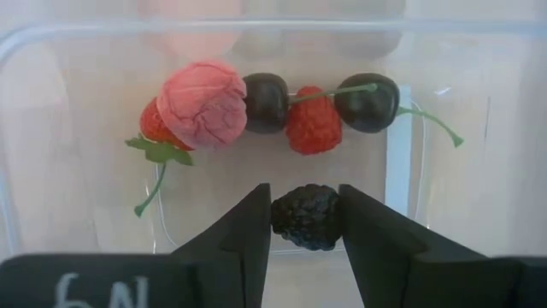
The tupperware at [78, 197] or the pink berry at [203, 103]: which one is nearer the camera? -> The pink berry.
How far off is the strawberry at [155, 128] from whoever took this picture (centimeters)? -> 9.9 centimeters.
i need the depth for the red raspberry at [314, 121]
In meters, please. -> 0.105 meters.
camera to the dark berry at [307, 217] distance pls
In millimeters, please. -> 97 millimeters.
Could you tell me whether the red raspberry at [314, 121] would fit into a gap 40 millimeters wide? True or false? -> True.
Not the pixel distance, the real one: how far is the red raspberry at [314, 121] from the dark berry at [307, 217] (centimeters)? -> 3.6 centimeters.
